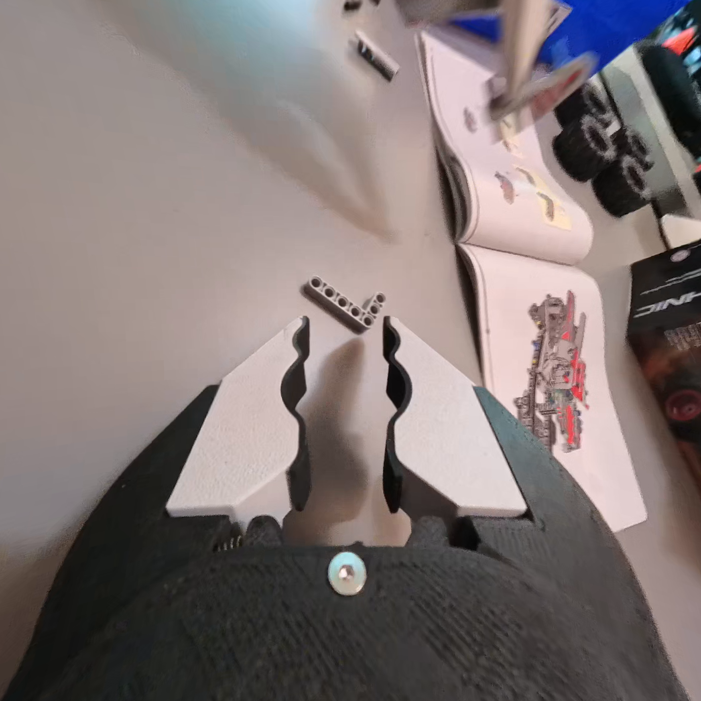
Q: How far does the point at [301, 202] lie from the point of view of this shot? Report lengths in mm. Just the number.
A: 175
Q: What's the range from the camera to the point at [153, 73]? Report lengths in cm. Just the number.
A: 15.6
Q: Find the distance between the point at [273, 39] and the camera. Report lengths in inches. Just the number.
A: 7.7
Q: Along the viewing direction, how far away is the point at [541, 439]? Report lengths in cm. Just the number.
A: 20.4
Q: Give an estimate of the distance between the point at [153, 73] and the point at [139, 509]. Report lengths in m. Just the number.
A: 0.199
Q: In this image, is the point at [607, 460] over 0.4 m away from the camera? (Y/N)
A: N
